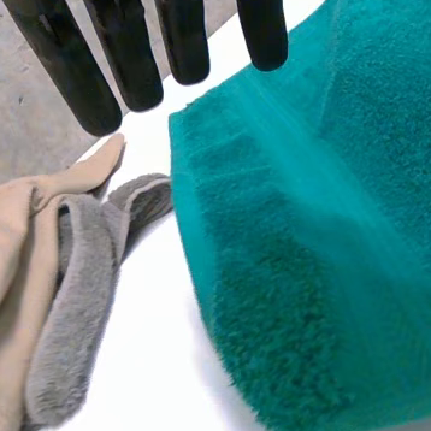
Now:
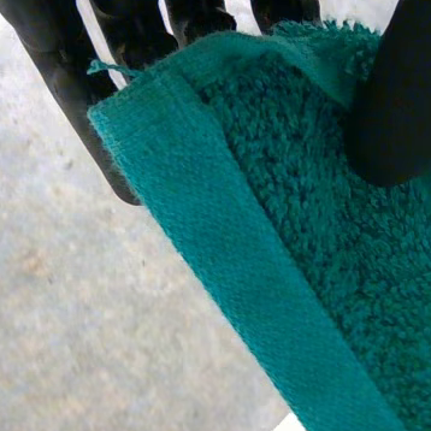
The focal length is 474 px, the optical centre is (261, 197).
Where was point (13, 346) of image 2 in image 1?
out of view
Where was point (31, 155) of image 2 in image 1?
out of view
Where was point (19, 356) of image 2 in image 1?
out of view
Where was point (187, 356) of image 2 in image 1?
out of view
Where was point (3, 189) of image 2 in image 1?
out of view
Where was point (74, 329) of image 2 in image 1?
out of view
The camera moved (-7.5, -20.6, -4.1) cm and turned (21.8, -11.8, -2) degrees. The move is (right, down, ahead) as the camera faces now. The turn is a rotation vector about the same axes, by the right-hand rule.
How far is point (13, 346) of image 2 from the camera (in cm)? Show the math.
Match in image 1: out of view, so can't triangulate
Depth ≈ 59.8 cm
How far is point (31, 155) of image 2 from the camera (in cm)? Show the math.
Match in image 1: out of view, so can't triangulate
Depth ≈ 62.9 cm
